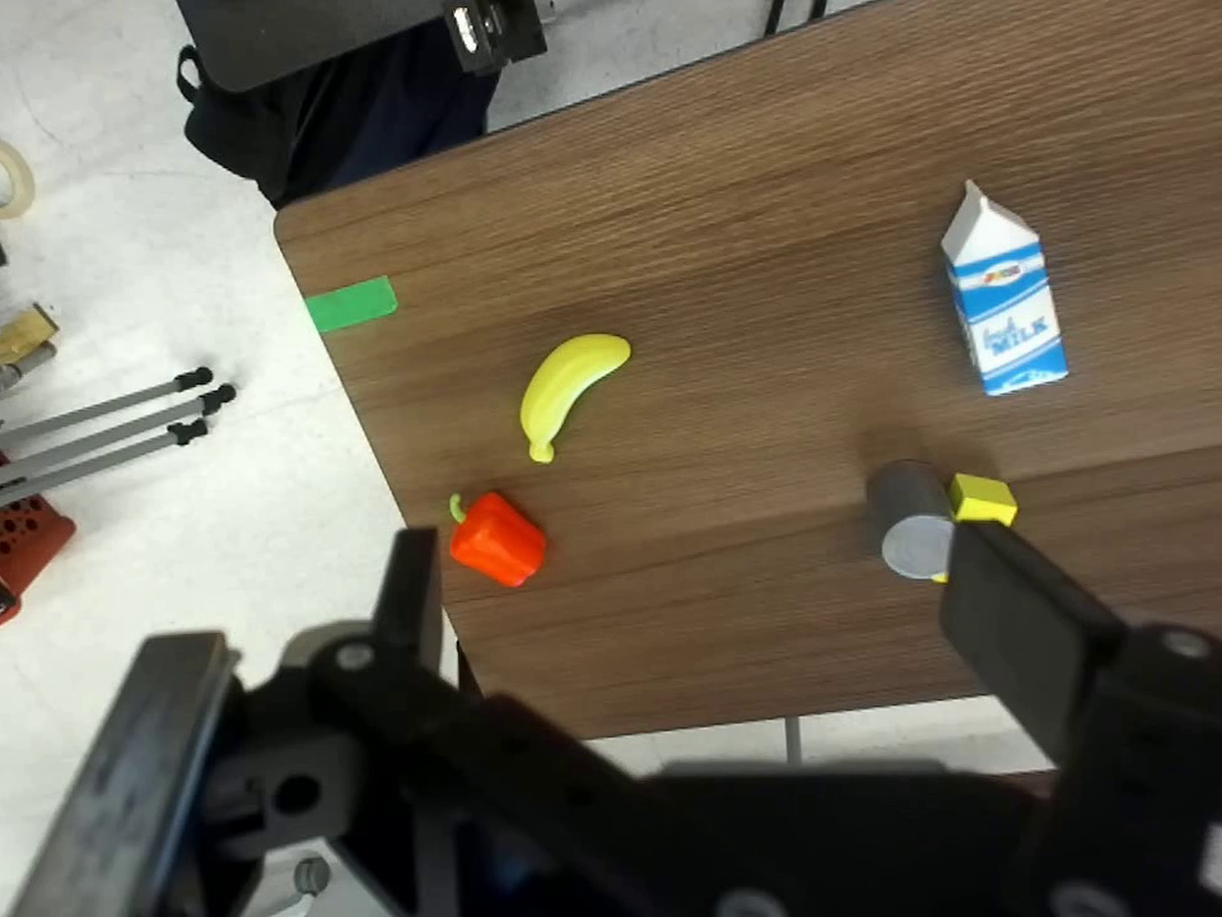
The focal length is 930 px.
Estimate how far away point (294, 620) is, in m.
1.73
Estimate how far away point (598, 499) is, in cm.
62.9
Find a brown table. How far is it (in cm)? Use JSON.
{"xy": [735, 305], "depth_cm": 54.7}
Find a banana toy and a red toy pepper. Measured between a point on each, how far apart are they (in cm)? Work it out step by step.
Banana toy: pixel (564, 390), depth: about 56.5 cm
Red toy pepper: pixel (497, 539), depth: about 60.9 cm
Gap across the image: about 10.3 cm
Depth gap = 60.9 - 56.5 = 4.4 cm
Straight-line distance = sqrt(gap across the image^2 + depth gap^2) = sqrt(10.3^2 + 4.4^2) = 11.2 cm
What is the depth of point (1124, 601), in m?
0.59
